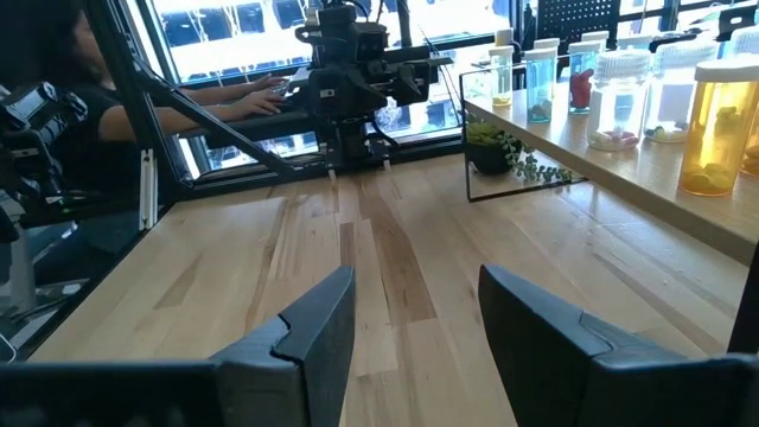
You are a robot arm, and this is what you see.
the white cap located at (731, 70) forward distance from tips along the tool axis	81 millimetres
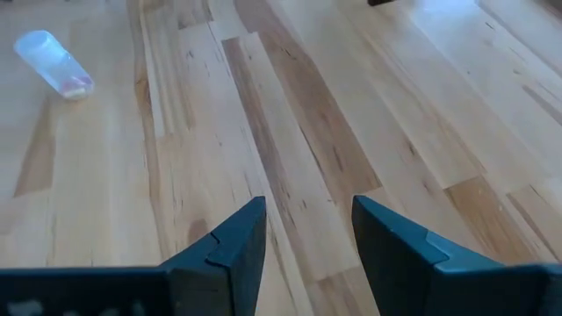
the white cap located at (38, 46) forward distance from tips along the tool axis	170 millimetres
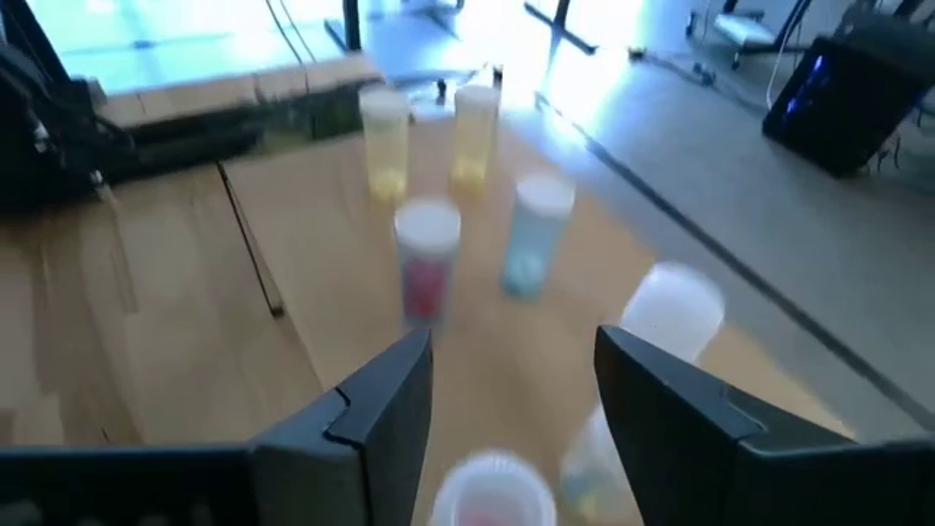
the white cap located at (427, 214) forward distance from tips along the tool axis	87 millimetres
